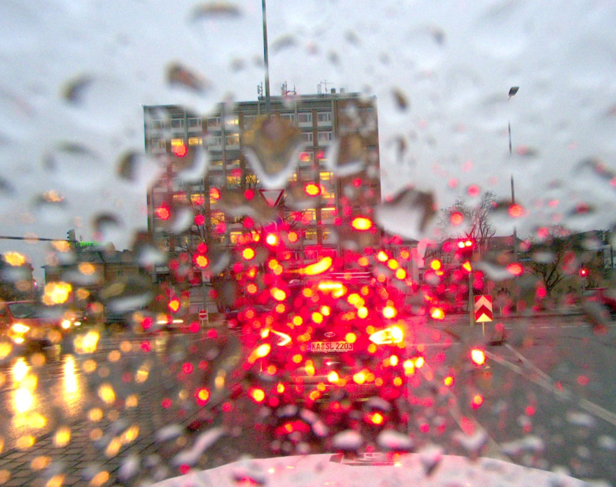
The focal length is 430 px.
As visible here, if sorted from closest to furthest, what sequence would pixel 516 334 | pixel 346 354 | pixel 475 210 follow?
pixel 346 354
pixel 516 334
pixel 475 210

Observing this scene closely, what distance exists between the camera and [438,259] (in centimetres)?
1237

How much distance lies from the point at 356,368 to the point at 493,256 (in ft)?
38.8

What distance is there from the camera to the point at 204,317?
29.6m

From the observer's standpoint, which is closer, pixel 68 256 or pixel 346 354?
pixel 346 354

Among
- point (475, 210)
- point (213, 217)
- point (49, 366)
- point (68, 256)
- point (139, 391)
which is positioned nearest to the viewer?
point (139, 391)

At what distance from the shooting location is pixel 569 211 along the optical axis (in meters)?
11.0

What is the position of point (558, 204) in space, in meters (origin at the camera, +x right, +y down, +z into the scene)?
(6.87, -1.07, 11.12)

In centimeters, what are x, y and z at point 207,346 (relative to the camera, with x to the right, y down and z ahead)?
(-665, 689, 2937)

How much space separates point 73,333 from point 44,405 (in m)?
2.72

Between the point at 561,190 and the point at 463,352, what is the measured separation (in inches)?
204

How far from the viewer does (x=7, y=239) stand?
2429cm

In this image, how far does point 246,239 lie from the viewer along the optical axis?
515 inches

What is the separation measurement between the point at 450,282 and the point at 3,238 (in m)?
23.0

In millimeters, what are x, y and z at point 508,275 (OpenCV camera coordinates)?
(5771, 884, 11655)

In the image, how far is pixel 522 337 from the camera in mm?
11174

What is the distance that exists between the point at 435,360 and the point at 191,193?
8.43 m

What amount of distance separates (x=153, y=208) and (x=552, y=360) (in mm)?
80801

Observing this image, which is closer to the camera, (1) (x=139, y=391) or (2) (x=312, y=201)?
(1) (x=139, y=391)

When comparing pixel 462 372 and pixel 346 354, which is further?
pixel 462 372

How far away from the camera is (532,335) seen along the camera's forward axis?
11.1 metres

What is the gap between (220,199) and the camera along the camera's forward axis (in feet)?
42.5

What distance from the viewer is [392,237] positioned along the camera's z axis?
618 inches
